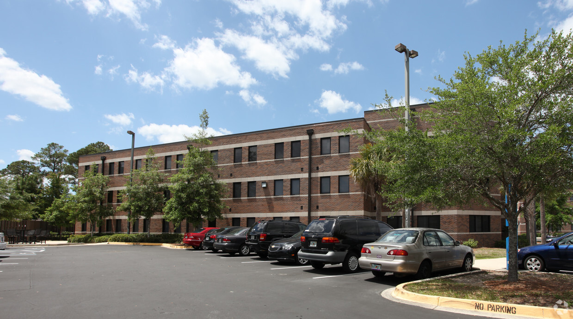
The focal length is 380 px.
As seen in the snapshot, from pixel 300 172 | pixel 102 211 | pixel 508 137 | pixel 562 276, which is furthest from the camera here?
pixel 102 211

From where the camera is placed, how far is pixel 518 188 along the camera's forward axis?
9.57m

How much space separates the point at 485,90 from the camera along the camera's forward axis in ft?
28.8

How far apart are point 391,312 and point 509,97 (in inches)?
221

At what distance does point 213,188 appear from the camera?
29172mm

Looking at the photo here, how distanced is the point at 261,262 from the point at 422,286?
8.08 metres

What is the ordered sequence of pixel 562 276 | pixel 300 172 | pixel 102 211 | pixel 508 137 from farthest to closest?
pixel 102 211 > pixel 300 172 > pixel 562 276 > pixel 508 137

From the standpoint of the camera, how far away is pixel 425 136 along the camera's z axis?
9.90m

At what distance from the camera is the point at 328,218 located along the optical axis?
12.9 metres

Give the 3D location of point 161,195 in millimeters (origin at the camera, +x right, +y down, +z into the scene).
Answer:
(-10958, 3166, 33312)

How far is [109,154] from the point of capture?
41.1 meters

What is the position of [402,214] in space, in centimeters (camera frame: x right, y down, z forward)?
(809, 384, 2647)

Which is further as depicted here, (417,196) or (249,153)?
(249,153)

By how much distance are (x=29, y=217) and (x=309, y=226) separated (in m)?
30.2

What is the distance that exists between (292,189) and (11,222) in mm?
31152

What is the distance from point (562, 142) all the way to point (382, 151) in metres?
12.3

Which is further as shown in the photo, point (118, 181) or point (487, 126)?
point (118, 181)

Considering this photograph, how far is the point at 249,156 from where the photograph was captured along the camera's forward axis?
32031 millimetres

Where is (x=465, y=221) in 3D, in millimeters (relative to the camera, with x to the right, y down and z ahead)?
(12168, 4224, 25875)

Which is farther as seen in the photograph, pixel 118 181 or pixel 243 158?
pixel 118 181

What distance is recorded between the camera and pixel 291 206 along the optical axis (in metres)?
29.3

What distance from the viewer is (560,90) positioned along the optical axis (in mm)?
8844

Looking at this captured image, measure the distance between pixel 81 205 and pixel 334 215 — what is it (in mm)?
23607
